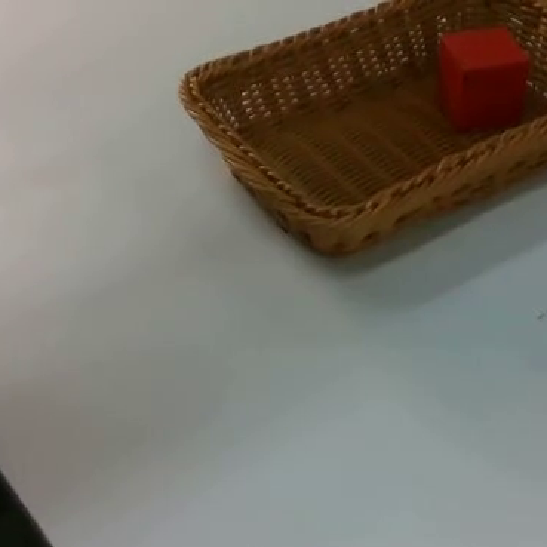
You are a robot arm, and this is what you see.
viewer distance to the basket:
26 inches
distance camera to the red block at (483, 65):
24 inches
